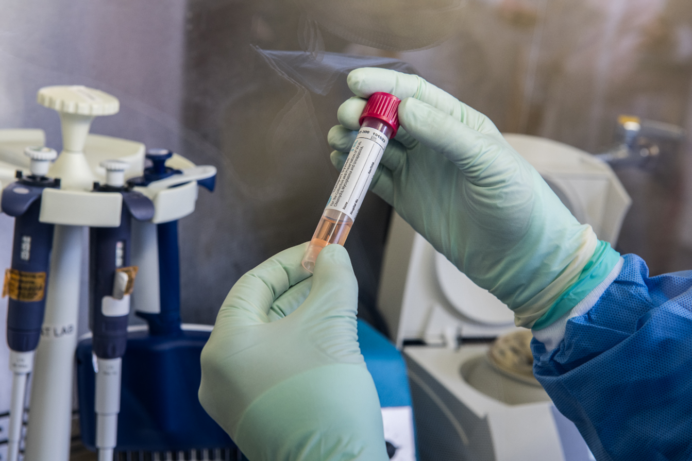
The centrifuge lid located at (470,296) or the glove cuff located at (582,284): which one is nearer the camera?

The glove cuff

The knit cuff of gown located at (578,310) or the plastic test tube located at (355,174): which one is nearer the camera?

The plastic test tube

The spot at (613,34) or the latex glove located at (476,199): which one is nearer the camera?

The latex glove located at (476,199)

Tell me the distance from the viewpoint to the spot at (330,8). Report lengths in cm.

43.5 centimetres

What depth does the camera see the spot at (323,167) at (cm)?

43.8 centimetres

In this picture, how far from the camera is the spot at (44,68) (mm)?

494 millimetres

